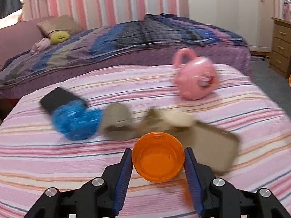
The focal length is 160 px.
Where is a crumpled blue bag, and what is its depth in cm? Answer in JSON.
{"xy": [75, 119], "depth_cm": 23.5}
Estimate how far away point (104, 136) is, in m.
0.250
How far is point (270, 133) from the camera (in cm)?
21.2
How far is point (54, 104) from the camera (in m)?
0.317
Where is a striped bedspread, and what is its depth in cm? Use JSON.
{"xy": [54, 171], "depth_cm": 19.4}
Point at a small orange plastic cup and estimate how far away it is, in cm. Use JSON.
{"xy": [158, 155], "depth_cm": 11.8}
